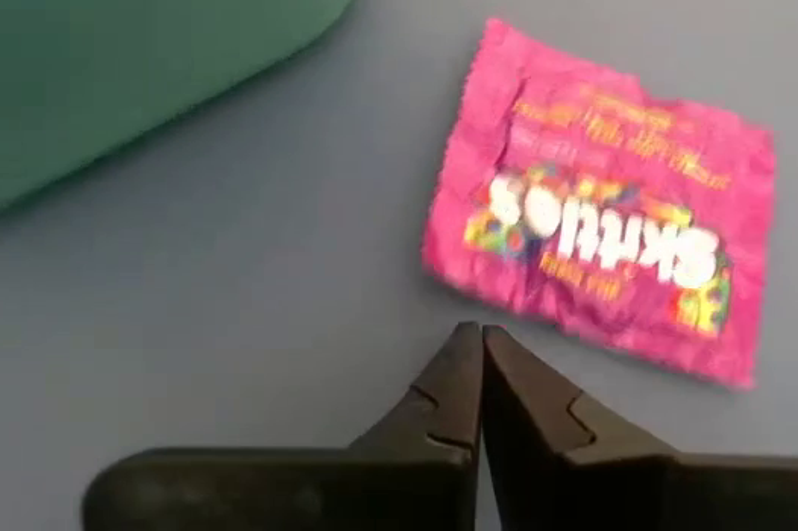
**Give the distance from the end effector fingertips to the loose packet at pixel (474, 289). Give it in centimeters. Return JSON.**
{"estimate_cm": 1.3}

